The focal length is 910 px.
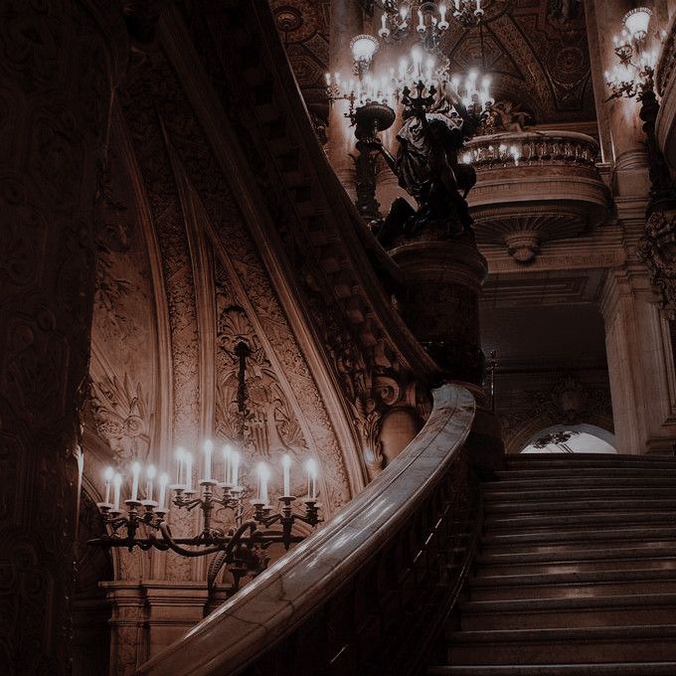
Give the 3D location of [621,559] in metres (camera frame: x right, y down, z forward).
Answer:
(1.47, 1.14, 4.72)

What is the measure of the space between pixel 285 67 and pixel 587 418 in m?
15.4

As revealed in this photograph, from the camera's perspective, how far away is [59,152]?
7.41 feet

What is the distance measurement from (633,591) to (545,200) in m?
9.92

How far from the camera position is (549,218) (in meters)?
13.8

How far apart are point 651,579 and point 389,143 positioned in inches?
444

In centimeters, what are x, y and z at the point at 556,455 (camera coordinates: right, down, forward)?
(177, 95, 740)

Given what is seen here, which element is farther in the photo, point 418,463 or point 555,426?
point 555,426

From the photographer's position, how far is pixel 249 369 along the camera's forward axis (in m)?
7.13

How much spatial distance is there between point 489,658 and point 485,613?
453 millimetres

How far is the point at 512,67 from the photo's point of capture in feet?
67.4

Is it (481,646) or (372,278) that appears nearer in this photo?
(481,646)

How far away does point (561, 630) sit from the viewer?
3.81 metres

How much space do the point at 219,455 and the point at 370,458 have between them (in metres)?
1.23

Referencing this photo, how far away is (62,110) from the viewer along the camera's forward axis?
7.50 feet

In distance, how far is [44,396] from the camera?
210 centimetres

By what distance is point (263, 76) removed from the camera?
5.40 m

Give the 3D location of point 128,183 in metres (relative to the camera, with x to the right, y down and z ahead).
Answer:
(-1.44, -1.06, 6.28)

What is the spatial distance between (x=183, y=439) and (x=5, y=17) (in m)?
5.26

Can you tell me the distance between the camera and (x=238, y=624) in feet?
7.28

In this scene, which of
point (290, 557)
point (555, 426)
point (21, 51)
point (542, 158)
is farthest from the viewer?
point (555, 426)

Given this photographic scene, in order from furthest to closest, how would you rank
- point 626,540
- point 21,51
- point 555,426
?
point 555,426, point 626,540, point 21,51

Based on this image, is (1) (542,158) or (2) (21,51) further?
(1) (542,158)
